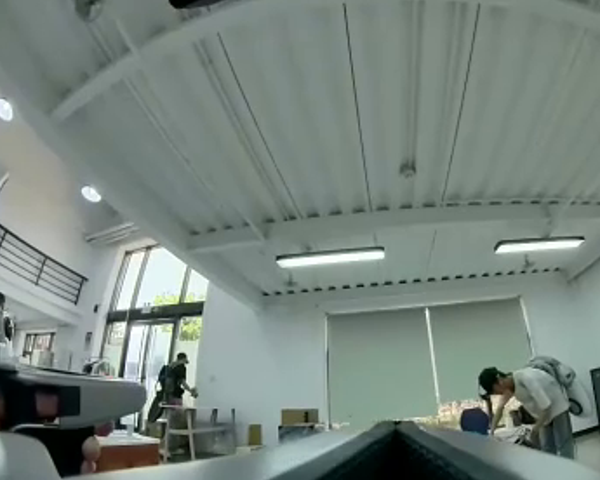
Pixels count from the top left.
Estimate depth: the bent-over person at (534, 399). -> The depth is 45.2 inches.
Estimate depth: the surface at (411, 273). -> The depth is 144.3 inches.
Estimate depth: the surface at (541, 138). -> The depth is 58.1 inches.
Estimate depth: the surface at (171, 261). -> The depth is 239.0 inches.
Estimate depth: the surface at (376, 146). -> The depth is 76.5 inches.
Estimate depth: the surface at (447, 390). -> The depth is 121.3 inches.
